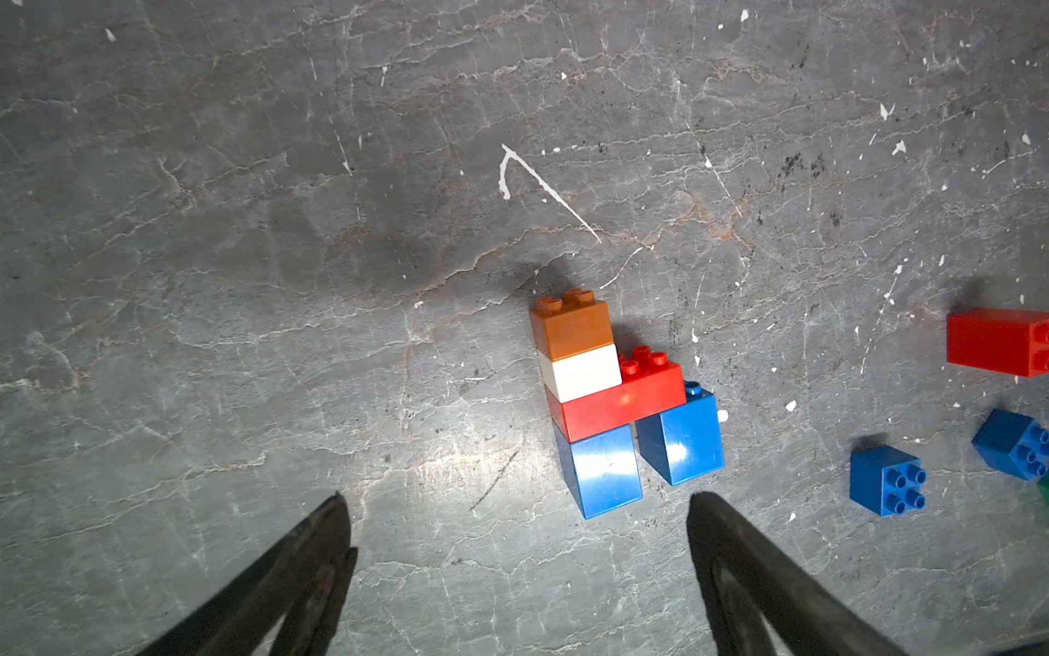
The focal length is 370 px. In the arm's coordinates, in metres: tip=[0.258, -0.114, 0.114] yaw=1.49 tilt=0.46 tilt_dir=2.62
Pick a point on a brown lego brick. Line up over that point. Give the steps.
Brown lego brick: pixel (573, 322)
Spot straight below the gripper: (485, 406)
Offset right in the image ≈ 0.038 m
Offset up in the image ≈ 0.043 m
Image right, in the arm's axes = (cos(yaw), sin(yaw)) = (cos(1.49), sin(1.49)) = (0.081, 0.997)
Image up, in the arm's axes = (-sin(yaw), cos(yaw)) = (-0.997, 0.081)
Move = offset right · image right + offset up · image up = 0.038 · (0.081, 0.997) + 0.043 · (-0.997, 0.081) = (-0.040, 0.041) m
New position = tip + move = (0.258, -0.114) + (-0.040, 0.041) = (0.218, -0.073) m
Length of the move = √((-0.040)² + 0.041²) = 0.057 m
Lined up to begin with (within 0.02 m)? 0.057 ≥ 0.02, so no
